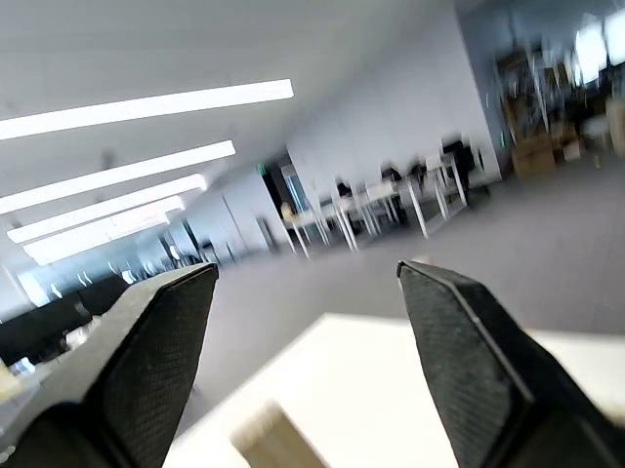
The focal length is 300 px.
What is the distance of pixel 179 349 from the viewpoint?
0.236ft

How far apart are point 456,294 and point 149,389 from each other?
0.069 metres

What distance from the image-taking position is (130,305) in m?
0.065

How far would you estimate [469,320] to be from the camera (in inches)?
2.40

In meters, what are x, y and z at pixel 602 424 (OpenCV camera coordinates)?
(0.044, 0.026, 0.043)

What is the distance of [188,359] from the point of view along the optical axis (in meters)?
0.077

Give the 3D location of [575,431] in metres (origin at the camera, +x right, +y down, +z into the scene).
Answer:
(0.040, 0.027, 0.044)

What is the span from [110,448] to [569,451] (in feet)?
0.256

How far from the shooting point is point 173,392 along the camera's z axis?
70mm

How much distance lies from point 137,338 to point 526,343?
75 millimetres

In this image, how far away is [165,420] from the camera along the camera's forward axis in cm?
6.7

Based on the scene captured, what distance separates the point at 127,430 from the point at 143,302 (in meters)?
0.025

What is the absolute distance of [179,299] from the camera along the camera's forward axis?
0.236 feet

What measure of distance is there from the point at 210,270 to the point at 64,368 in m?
0.043

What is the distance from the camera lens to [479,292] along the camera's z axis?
0.067 meters

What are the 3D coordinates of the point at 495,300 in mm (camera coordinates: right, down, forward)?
(41, 11, 65)

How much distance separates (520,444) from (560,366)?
16mm

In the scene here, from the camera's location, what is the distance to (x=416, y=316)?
8.7cm
